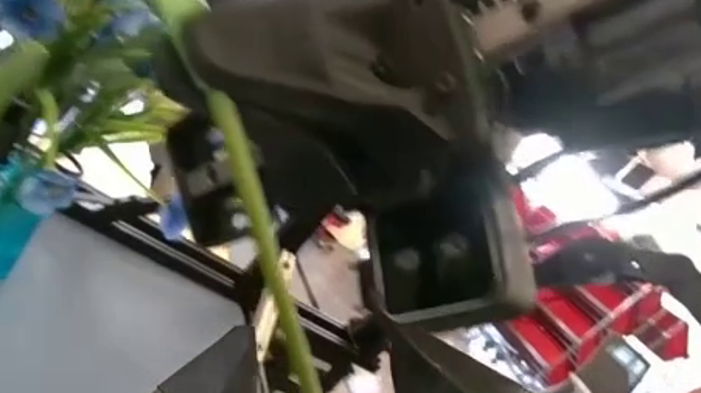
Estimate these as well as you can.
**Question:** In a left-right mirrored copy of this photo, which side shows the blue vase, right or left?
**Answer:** right

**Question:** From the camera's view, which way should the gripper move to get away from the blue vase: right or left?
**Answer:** right

